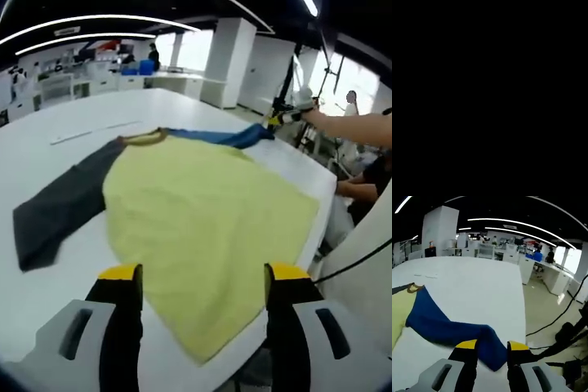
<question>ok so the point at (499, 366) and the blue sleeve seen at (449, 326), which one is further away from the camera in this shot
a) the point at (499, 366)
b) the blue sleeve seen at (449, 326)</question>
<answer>b)</answer>
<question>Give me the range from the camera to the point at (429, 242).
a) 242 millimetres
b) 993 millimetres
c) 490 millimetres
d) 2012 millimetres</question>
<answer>d)</answer>
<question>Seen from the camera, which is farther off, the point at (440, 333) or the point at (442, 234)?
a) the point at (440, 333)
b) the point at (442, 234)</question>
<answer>b)</answer>
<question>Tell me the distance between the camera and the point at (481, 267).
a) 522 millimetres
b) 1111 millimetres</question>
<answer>a)</answer>
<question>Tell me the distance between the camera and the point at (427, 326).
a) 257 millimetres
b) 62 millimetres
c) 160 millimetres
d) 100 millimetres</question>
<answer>c)</answer>
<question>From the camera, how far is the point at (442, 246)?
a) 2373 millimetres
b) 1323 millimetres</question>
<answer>a)</answer>
